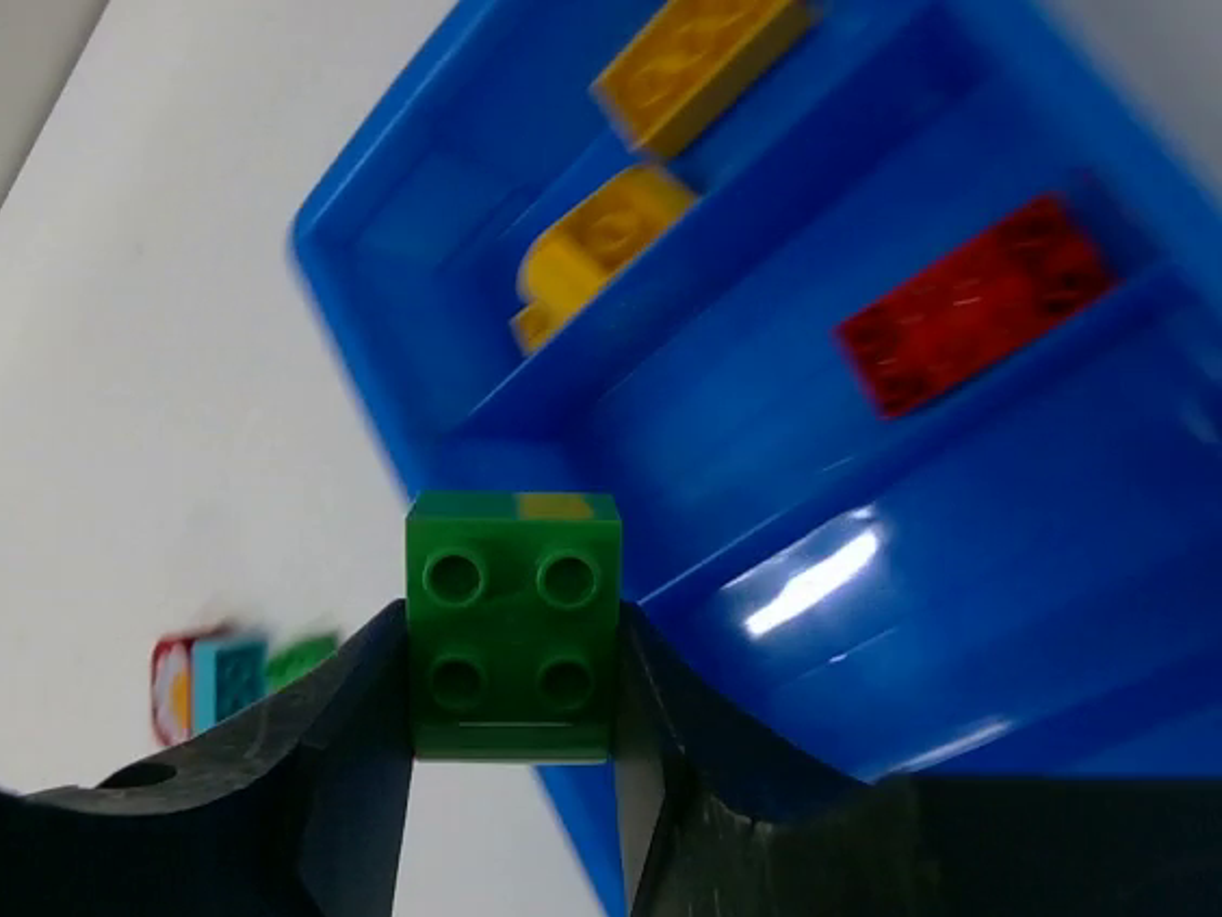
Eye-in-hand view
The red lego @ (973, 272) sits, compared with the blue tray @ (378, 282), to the right in the photo.
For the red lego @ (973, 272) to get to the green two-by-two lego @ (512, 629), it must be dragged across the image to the left.
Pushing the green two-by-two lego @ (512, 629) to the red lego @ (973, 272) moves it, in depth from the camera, farther
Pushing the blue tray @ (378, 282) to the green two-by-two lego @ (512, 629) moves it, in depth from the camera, closer
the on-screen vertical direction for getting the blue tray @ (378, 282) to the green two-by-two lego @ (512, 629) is down
